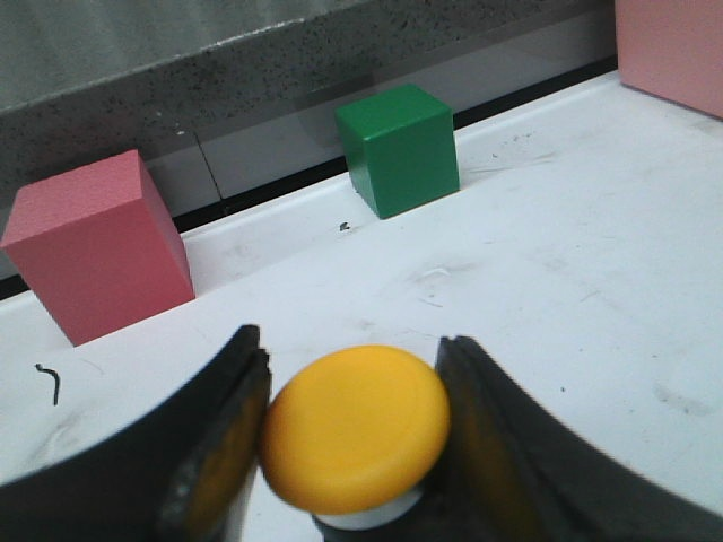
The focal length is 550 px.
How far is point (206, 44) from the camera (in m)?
0.29
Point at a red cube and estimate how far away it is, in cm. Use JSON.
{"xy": [92, 237], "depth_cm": 24.0}
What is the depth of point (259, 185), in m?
0.34
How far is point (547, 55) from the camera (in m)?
0.36
